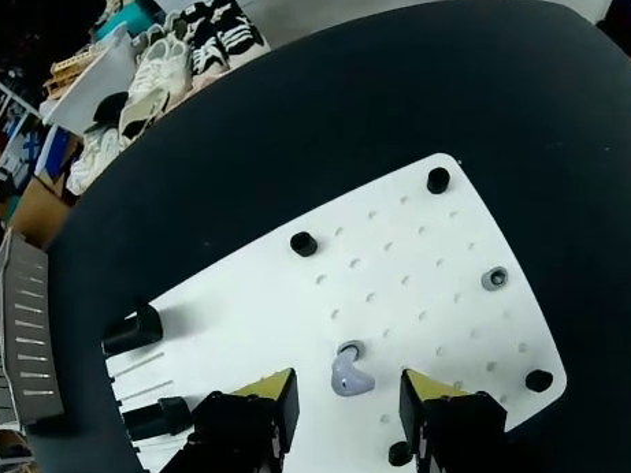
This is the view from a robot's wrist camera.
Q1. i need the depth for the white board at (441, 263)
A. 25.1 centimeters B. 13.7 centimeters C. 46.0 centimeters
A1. B.

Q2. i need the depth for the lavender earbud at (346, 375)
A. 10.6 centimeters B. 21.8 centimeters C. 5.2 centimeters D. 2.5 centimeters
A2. A.

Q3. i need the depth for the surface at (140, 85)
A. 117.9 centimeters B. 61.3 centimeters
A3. B.

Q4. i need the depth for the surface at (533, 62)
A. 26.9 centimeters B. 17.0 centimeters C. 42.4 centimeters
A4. B.

